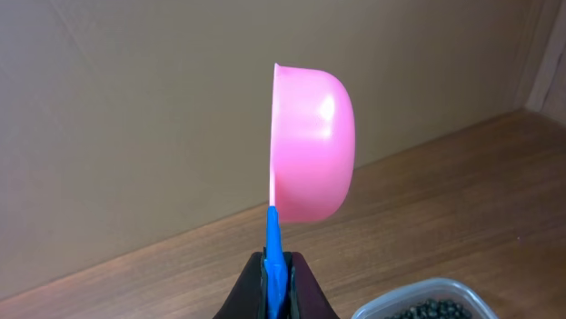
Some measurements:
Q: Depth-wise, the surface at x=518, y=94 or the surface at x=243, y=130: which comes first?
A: surface at x=243, y=130
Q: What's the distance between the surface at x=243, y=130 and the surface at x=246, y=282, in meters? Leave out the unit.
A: 0.457
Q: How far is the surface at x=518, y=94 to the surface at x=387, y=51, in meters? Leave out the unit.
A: 0.362
